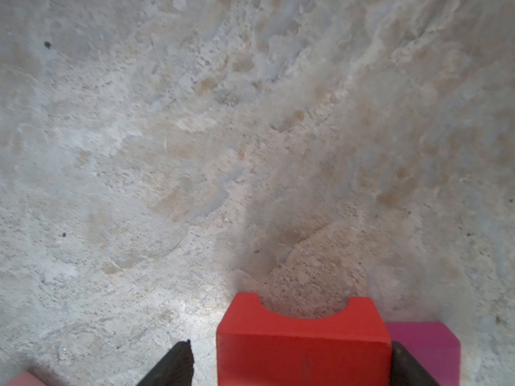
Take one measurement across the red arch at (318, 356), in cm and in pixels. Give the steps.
Actual size ≈ 5.9 cm
Opposite edges: (216, 351), (390, 360)
Apparent size = √((390 - 216)² + (360 - 351)²) = 174 px
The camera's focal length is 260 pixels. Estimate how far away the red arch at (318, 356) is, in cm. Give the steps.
Distance = focal length · actual size / apparent size = 260 · 5.9 / 174 = 8.8 cm
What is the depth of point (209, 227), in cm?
11.7
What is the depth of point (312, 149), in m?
0.11
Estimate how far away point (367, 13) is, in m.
0.10
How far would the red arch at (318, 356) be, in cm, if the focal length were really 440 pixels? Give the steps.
Distance = focal length · actual size / apparent size = 440 · 5.9 / 174 = 14.9 cm
